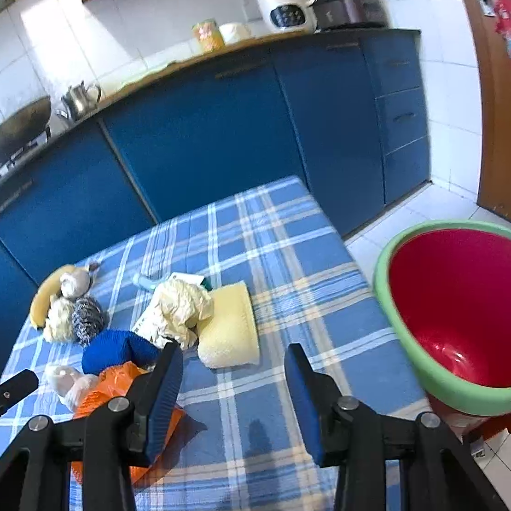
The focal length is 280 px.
The span of the yellow sponge at <228, 335> from edge to edge is 51 millimeters.
